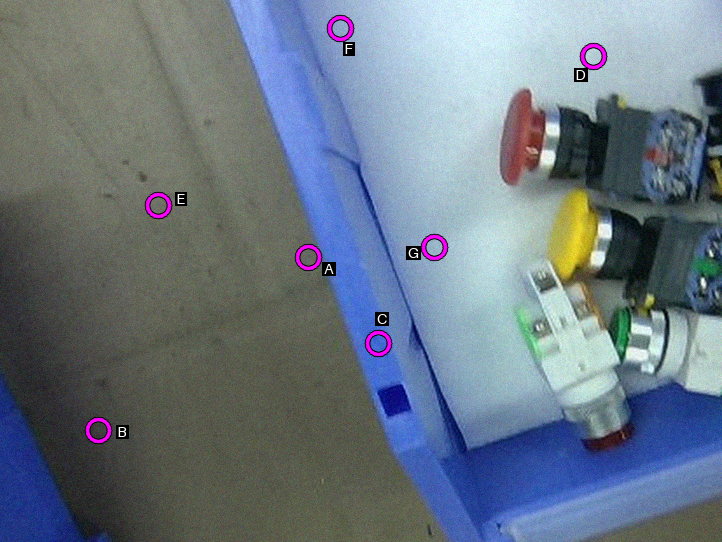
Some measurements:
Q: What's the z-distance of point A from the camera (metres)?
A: approximately 0.387 m
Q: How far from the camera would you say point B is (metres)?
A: approximately 0.403 m
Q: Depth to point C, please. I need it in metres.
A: approximately 0.254 m
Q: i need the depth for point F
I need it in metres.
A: approximately 0.357 m
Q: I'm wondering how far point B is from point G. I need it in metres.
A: approximately 0.189 m
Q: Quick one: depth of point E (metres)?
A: approximately 0.390 m
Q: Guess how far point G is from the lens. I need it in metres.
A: approximately 0.360 m
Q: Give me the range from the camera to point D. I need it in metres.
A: approximately 0.349 m
